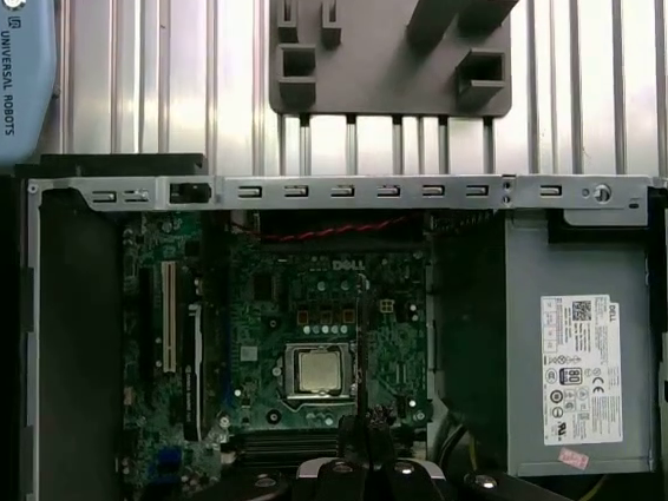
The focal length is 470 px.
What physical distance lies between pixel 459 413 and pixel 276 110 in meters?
0.28

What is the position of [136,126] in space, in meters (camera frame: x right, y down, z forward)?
(-0.166, -0.104, 0.391)

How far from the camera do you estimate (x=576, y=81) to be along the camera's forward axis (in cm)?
40.8

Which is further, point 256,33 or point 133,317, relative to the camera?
point 256,33

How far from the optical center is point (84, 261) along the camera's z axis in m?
0.30

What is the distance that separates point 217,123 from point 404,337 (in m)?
0.24

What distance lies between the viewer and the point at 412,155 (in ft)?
1.31

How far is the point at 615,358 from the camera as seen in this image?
244mm

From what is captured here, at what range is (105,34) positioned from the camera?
391 mm

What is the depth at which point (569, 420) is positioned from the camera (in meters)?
0.24

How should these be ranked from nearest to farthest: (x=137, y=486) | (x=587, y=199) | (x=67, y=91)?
1. (x=587, y=199)
2. (x=137, y=486)
3. (x=67, y=91)

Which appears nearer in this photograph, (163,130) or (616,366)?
(616,366)

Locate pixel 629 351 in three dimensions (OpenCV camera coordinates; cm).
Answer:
(15.6, 5.4, 24.4)

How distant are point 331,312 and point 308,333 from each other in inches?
0.94

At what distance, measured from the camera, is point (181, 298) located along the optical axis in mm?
362

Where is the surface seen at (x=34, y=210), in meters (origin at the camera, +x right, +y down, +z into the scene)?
(-0.144, -0.019, 0.223)

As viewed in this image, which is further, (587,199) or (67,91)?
(67,91)

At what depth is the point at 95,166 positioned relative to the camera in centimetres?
24.9

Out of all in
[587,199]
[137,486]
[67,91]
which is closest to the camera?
[587,199]

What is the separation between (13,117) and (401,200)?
1.019 feet

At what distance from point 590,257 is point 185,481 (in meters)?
0.33

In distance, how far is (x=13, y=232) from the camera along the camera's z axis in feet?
0.71

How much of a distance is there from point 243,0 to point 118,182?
0.25 meters
